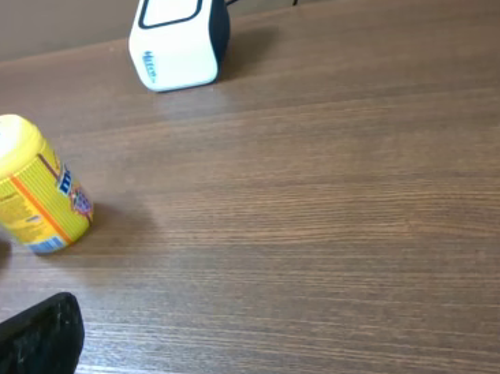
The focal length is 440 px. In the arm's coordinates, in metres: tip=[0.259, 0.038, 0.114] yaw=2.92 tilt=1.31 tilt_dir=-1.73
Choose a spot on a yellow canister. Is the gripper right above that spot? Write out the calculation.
Yellow canister: at (7, 167)
Where the gripper would land: below the picture
Gap right in the picture ≈ -0.200 m
Gap up in the picture ≈ 0.154 m
Picture right, in the arm's axes = (cos(yaw), sin(yaw)) = (cos(2.92), sin(2.92)) = (-0.976, 0.220)
Picture up, in the arm's axes = (-sin(yaw), cos(yaw)) = (-0.220, -0.976)
Move = gap right × picture right + gap up × picture up = -0.200 × (-0.976, 0.220) + 0.154 × (-0.220, -0.976) = (0.161, -0.194) m
Target = tip + move = (0.259, 0.038) + (0.161, -0.194) = (0.420, -0.156) m
Distance to move = √(0.161² + (-0.194)²) = 0.252 m
Lined up (within 0.02 m)? 0.252 ≥ 0.02, so no
